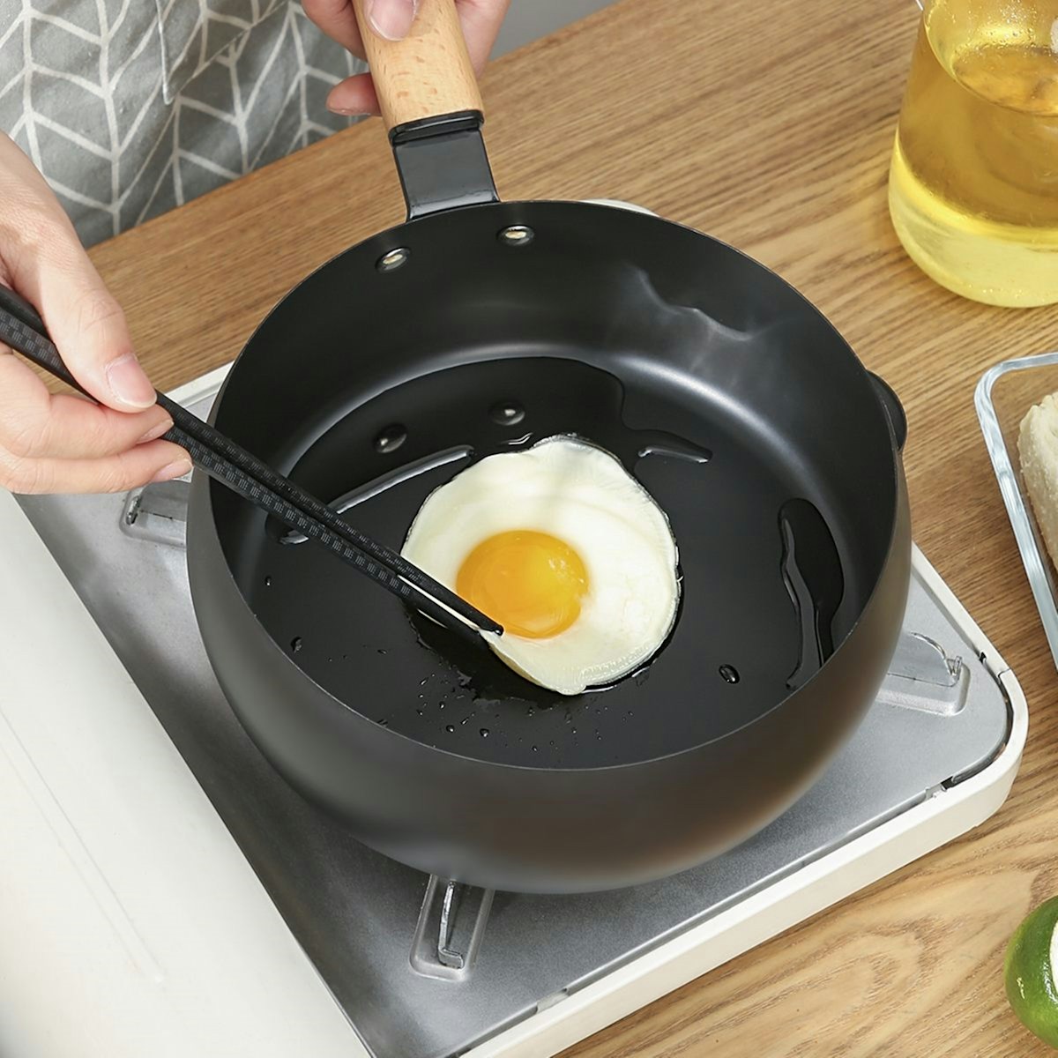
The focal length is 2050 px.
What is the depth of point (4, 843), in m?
0.54
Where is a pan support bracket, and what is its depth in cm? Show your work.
Pixel: (450, 929)
Endpoints: (435, 977), (462, 883)
Size in the image = sqrt((462 - 435)^2 + (977 - 883)^2) = 98 px
Real size ≈ 2.7 cm
Distance = focal length * real size / size in the image = 2050 * 2.7 / 98 = 56.5 cm
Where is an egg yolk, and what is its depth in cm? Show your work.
Pixel: (525, 582)
Endpoints: (461, 565), (582, 597)
Size in the image = sqrt((582 - 461)^2 + (597 - 565)^2) = 125 px
Real size ≈ 3.8 cm
Distance = focal length * real size / size in the image = 2050 * 3.8 / 125 = 62.3 cm
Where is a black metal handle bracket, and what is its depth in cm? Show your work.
Pixel: (443, 163)
Endpoints: (428, 117), (456, 207)
Size in the image = sqrt((456 - 428)^2 + (207 - 117)^2) = 94 px
Real size ≈ 2.8 cm
Distance = focal length * real size / size in the image = 2050 * 2.8 / 94 = 61.1 cm
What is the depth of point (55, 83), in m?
0.78
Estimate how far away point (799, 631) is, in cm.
61.1
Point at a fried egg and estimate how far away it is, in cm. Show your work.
Pixel: (555, 561)
Endpoints: (451, 480), (661, 644)
Size in the image = sqrt((661 - 451)^2 + (644 - 480)^2) = 266 px
Real size ≈ 8.2 cm
Distance = focal length * real size / size in the image = 2050 * 8.2 / 266 = 63.2 cm
